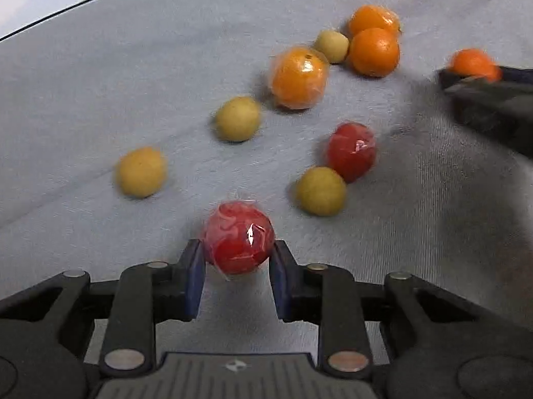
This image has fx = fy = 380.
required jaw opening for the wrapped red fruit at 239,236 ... 2.8 centimeters
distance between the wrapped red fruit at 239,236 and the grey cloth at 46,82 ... 21.6 centimeters
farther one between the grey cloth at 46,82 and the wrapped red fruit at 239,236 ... the grey cloth
